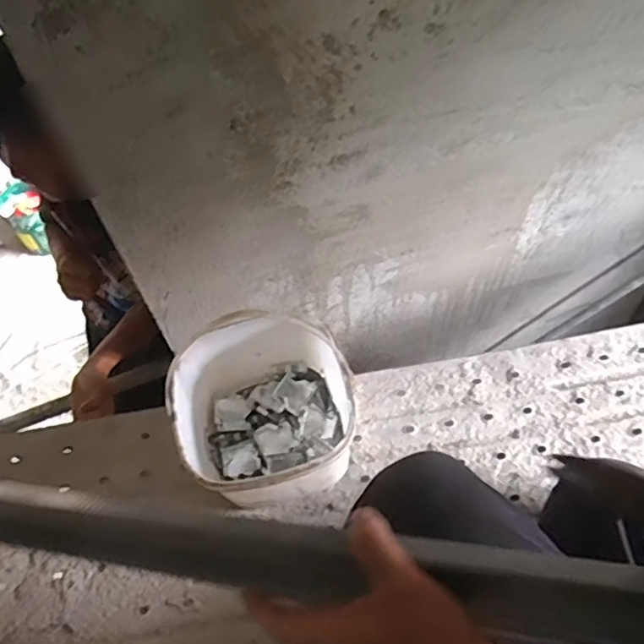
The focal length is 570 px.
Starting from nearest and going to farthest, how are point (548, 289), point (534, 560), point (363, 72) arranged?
point (534, 560)
point (363, 72)
point (548, 289)

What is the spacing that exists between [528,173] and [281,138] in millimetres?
457

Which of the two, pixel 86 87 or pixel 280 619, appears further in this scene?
pixel 86 87

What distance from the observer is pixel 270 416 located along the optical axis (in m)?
0.85

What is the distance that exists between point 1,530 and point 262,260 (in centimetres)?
50.6

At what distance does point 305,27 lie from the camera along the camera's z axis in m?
0.60

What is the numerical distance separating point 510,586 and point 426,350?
1.00 metres

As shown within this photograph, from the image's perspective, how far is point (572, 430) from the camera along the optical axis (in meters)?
0.84

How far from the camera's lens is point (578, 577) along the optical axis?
0.31 metres

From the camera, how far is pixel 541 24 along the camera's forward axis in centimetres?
70.5

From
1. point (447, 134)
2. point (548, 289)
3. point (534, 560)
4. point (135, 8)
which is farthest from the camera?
point (548, 289)

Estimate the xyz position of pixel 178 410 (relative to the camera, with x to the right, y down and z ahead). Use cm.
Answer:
(-17.9, 11.0, 71.7)

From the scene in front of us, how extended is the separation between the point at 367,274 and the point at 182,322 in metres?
0.33

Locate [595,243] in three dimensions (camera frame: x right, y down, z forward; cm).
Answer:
(57.0, -16.3, 119.5)

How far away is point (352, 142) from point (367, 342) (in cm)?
54.3

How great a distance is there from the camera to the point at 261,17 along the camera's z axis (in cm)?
57.9

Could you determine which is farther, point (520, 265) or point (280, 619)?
point (520, 265)

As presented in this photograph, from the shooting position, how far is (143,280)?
0.80 m

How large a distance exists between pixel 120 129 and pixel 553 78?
1.874 ft

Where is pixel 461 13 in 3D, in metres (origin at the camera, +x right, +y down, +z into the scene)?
(0.159, -0.351, 0.651)

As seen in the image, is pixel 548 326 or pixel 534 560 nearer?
pixel 534 560

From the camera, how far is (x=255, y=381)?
0.88m

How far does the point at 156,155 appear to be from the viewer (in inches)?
25.66
